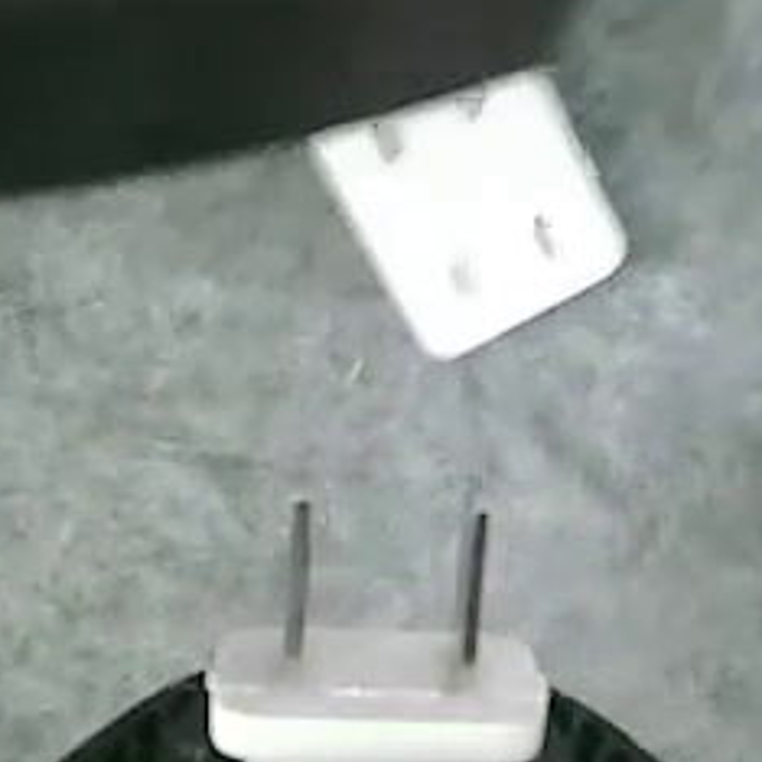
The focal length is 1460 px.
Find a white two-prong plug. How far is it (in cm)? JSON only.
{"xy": [376, 701], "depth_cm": 11.8}
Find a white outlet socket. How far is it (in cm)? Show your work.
Location: (470, 219)
Edges: (366, 257), (581, 149)
Size in pixels = √((581 − 366)² + (257 − 149)²) = 241 px
Real size ≈ 3.2 cm
Distance from the camera = focal length × real size ÷ size in pixels = 1460 × 3.2 ÷ 241 = 19.4 cm
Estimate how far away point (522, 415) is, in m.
0.223
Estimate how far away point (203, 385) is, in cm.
21.9
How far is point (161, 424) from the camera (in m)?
0.221
